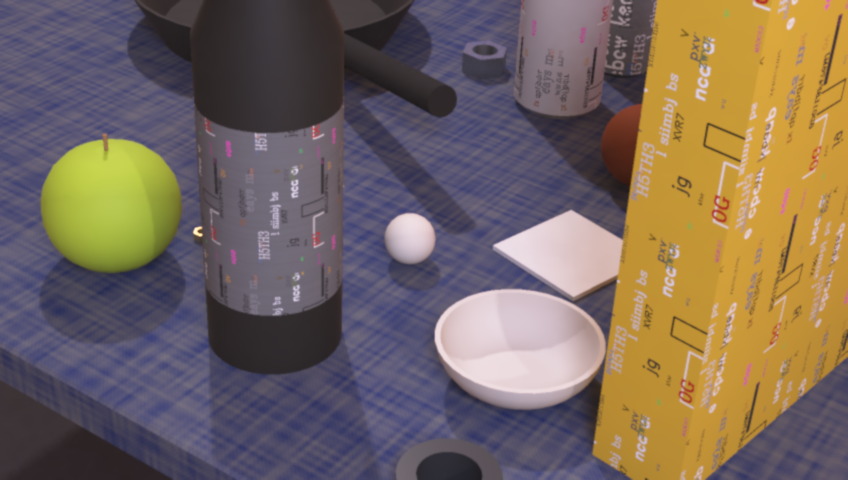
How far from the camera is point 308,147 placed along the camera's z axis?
0.666m

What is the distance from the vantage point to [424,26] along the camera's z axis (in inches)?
44.54

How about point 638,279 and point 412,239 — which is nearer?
point 638,279

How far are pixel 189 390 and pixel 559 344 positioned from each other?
8.09 inches

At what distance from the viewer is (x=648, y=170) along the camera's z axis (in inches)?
23.31

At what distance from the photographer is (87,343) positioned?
0.752 metres

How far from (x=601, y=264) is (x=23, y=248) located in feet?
1.172

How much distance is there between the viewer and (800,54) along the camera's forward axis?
1.823 feet

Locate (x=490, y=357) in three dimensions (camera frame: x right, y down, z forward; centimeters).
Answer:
(3.7, 6.6, 74.9)

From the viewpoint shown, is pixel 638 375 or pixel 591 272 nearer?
pixel 638 375

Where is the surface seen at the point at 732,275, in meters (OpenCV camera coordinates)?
(0.137, 0.016, 0.598)

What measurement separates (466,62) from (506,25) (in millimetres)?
103

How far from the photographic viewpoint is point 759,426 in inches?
27.79

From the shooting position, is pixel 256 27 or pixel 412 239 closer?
pixel 256 27

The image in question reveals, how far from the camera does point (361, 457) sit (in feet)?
2.240

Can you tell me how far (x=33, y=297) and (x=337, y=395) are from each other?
199 mm

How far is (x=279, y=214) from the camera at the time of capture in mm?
680
